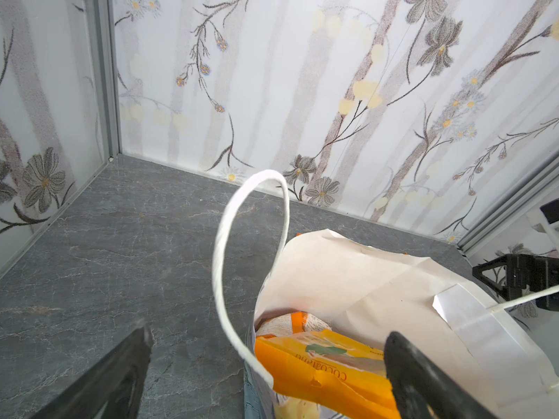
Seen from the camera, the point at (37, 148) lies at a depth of 376 mm.
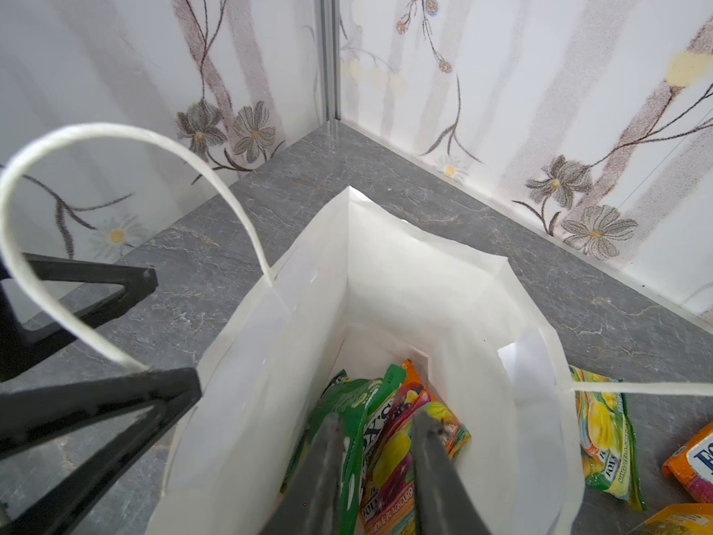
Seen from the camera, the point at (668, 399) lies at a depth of 397 mm.
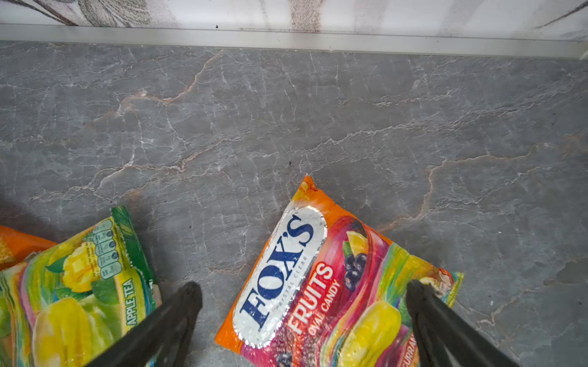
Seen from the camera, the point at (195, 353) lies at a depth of 166 mm.
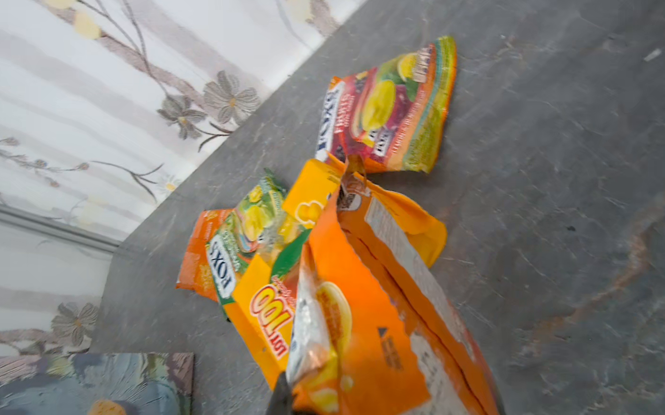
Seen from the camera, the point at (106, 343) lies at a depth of 649 mm.
